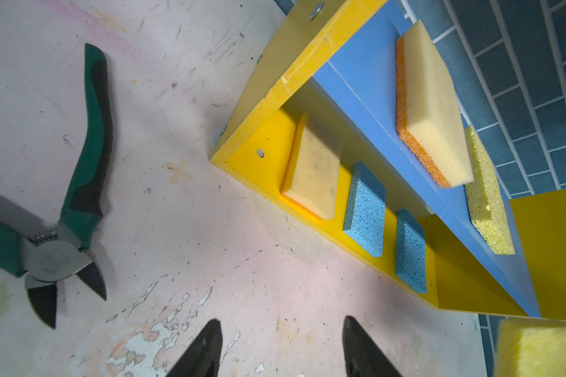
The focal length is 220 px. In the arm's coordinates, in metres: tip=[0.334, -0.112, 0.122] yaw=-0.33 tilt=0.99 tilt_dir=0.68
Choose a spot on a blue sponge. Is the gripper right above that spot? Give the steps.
Blue sponge: at (364, 219)
Going straight down, the gripper lands at: (191, 306)
Gap right in the picture ≈ 0.223 m
Gap up in the picture ≈ 0.093 m
Picture right, in the arm's axes = (cos(yaw), sin(yaw)) = (cos(-0.33), sin(-0.33)) = (0.946, -0.324)
Picture up, in the arm's axes = (-sin(yaw), cos(yaw)) = (0.324, 0.946)
Move = gap right · picture right + gap up · picture up = 0.223 · (0.946, -0.324) + 0.093 · (0.324, 0.946) = (0.241, 0.016) m
Goal = tip + move = (0.334, -0.112) + (0.241, 0.016) = (0.575, -0.096) m
Length of the move = √(0.241² + 0.016²) = 0.242 m
Lined up (within 0.02 m)? 0.242 ≥ 0.02, so no
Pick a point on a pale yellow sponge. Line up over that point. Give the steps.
Pale yellow sponge: at (486, 210)
Going straight down, the gripper lands at: (191, 306)
Gap right in the picture ≈ 0.207 m
Gap up in the picture ≈ 0.074 m
Picture right, in the arm's axes = (cos(yaw), sin(yaw)) = (cos(-0.33), sin(-0.33)) = (0.946, -0.324)
Picture up, in the arm's axes = (-sin(yaw), cos(yaw)) = (0.324, 0.946)
Move = gap right · picture right + gap up · picture up = 0.207 · (0.946, -0.324) + 0.074 · (0.324, 0.946) = (0.220, 0.003) m
Goal = tip + move = (0.334, -0.112) + (0.220, 0.003) = (0.554, -0.109) m
Length of the move = √(0.220² + 0.003²) = 0.220 m
Lined up already (within 0.02 m)? 0.220 ≥ 0.02, so no
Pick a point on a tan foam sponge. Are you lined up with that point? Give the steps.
Tan foam sponge: at (428, 121)
Going straight down, the gripper lands at: (191, 306)
Gap right in the picture ≈ 0.077 m
Gap up in the picture ≈ 0.103 m
Picture right, in the arm's axes = (cos(yaw), sin(yaw)) = (cos(-0.33), sin(-0.33)) = (0.946, -0.324)
Picture up, in the arm's axes = (-sin(yaw), cos(yaw)) = (0.324, 0.946)
Move = gap right · picture right + gap up · picture up = 0.077 · (0.946, -0.324) + 0.103 · (0.324, 0.946) = (0.106, 0.072) m
Goal = tip + move = (0.334, -0.112) + (0.106, 0.072) = (0.440, -0.040) m
Length of the move = √(0.106² + 0.072²) = 0.128 m
Lined up (within 0.02 m)? 0.128 ≥ 0.02, so no
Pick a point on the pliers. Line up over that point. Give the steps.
Pliers: at (48, 257)
Going straight down, the gripper lands at: (191, 306)
Gap right in the picture ≈ -0.089 m
Gap up in the picture ≈ 0.032 m
Picture right, in the arm's axes = (cos(yaw), sin(yaw)) = (cos(-0.33), sin(-0.33)) = (0.946, -0.324)
Picture up, in the arm's axes = (-sin(yaw), cos(yaw)) = (0.324, 0.946)
Move = gap right · picture right + gap up · picture up = -0.089 · (0.946, -0.324) + 0.032 · (0.324, 0.946) = (-0.074, 0.059) m
Goal = tip + move = (0.334, -0.112) + (-0.074, 0.059) = (0.260, -0.053) m
Length of the move = √((-0.074)² + 0.059²) = 0.095 m
Lined up already (within 0.02 m)? 0.095 ≥ 0.02, so no
